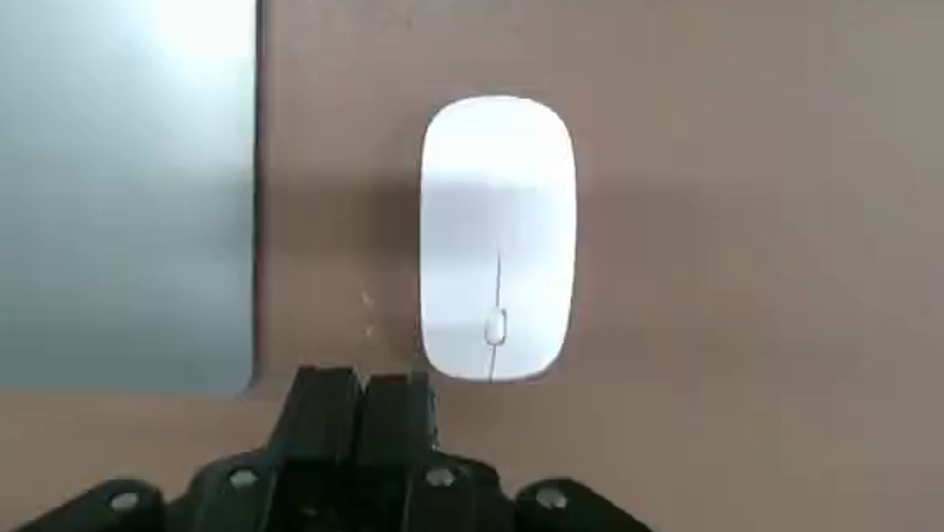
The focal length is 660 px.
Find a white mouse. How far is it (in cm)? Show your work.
Pixel: (496, 237)
Opposite edges: (498, 96), (498, 381)
Apparent size = 381 - 96 = 285 px
Real size ~ 11.2 cm
Distance = focal length * real size / apparent size = 660 * 11.2 / 285 = 25.9 cm
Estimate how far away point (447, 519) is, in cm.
9.1
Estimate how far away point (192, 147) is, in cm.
24.6
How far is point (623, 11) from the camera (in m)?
0.25
